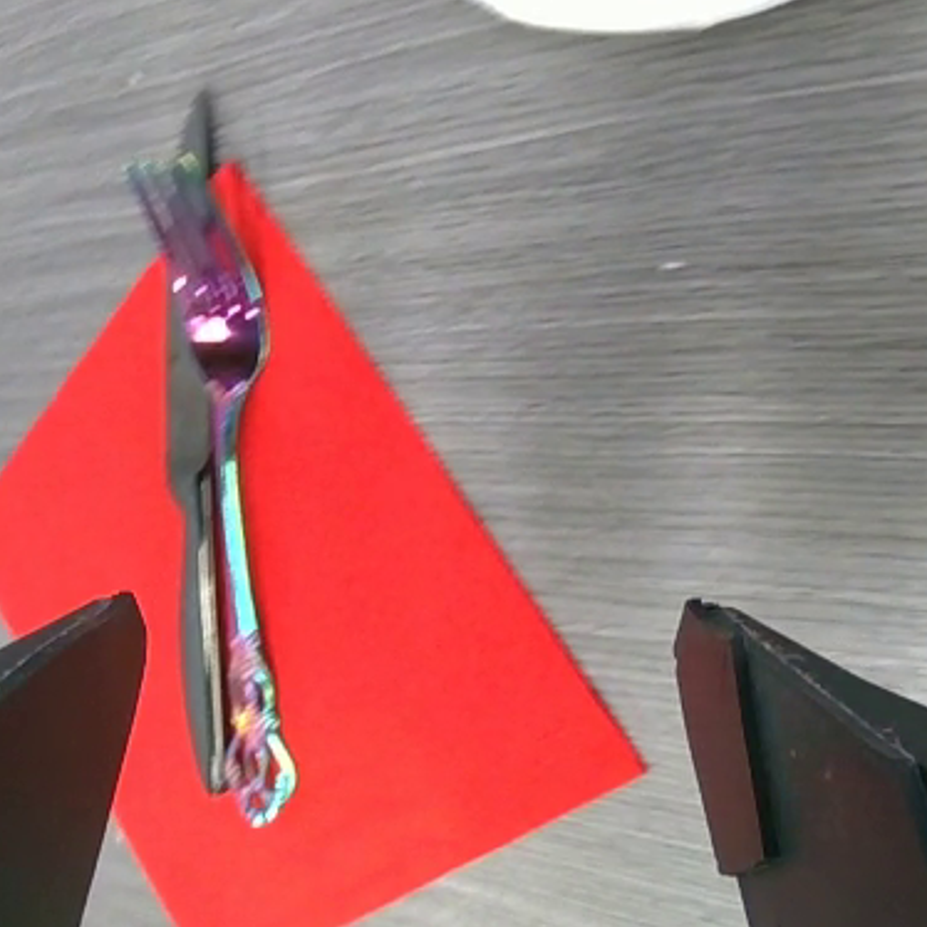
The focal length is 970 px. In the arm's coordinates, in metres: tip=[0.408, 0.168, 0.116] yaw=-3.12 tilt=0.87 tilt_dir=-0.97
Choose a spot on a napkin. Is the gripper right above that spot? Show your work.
Napkin: at (400, 610)
Where the gripper would land: (641, 526)
Error right in the image ≈ -0.070 m
Error up in the image ≈ -0.033 m
Image right, in the arm's axes = (cos(yaw), sin(yaw)) = (cos(-3.12), sin(-3.12)) = (-1.000, -0.022)
Image up, in the arm's axes = (-sin(yaw), cos(yaw)) = (0.022, -1.000)
Move = error right * image right + error up * image up = -0.070 * (-1.000, -0.022) + (-0.033) * (0.022, -1.000) = (0.069, 0.035) m
Target = tip + move = (0.408, 0.168) + (0.069, 0.035) = (0.477, 0.203) m
Length of the move = sqrt(0.069^2 + 0.035^2) = 0.077 m
Lined up (within 0.02 m)? 0.077 >= 0.02, so no
